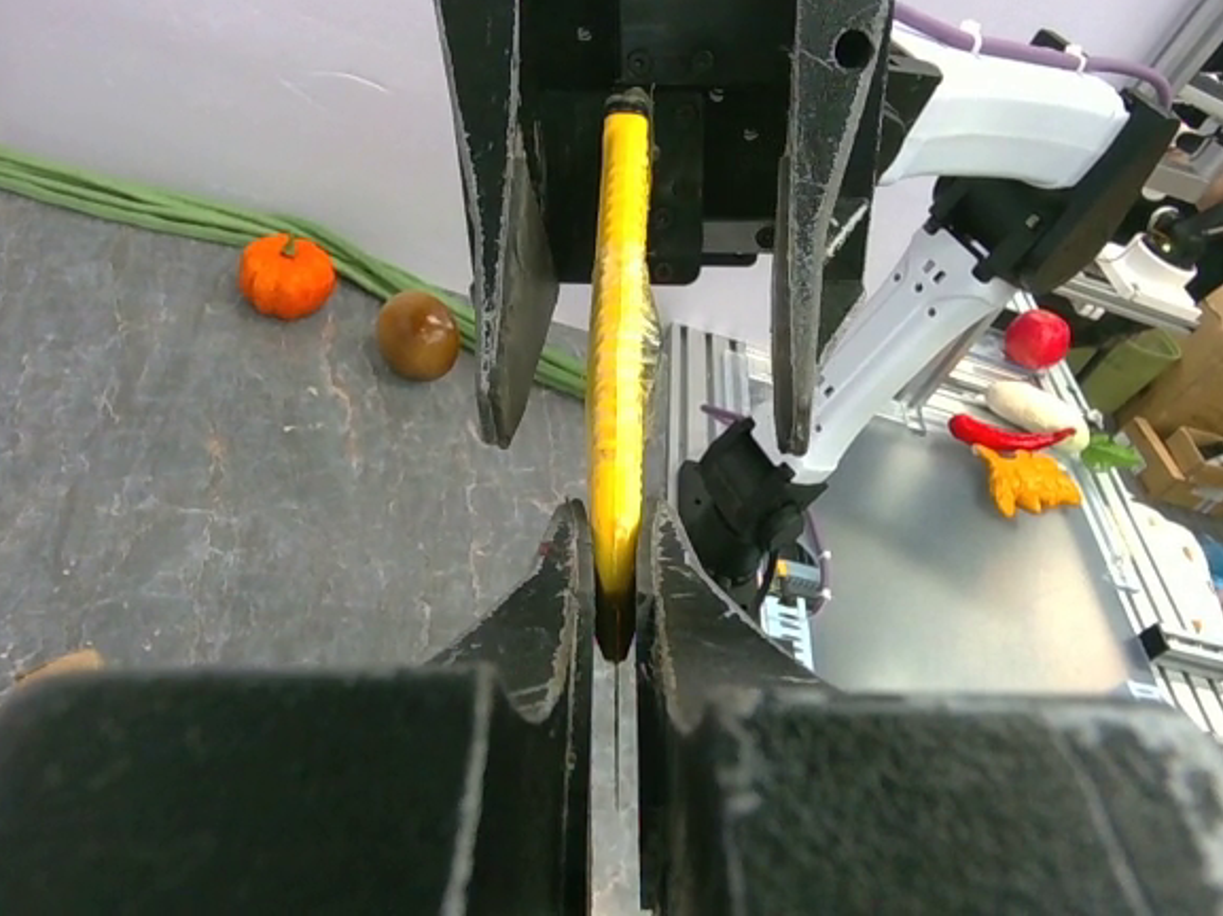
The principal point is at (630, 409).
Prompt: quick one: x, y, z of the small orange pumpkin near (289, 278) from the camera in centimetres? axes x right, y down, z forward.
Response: -29.7, -11.3, 72.2

